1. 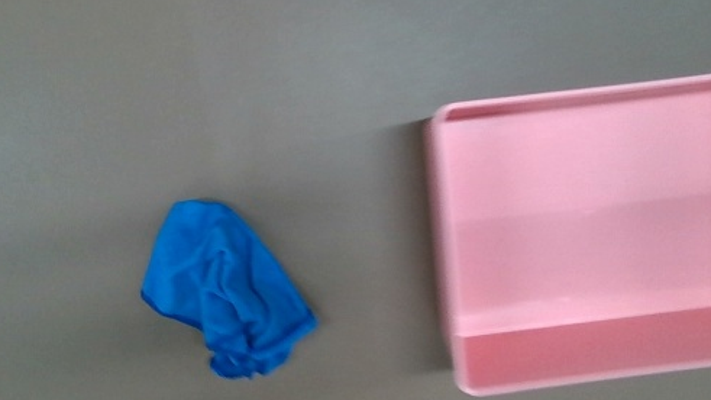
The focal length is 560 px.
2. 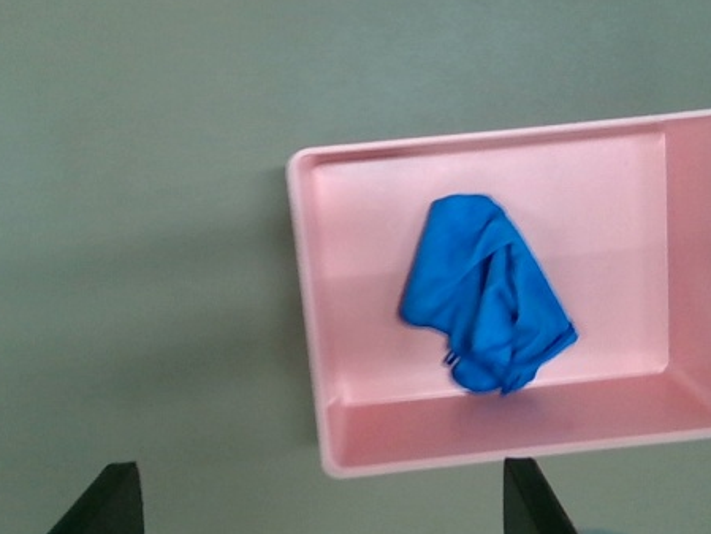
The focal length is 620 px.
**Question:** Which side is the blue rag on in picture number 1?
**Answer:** left

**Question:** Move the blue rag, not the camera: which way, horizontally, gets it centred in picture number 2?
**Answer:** left

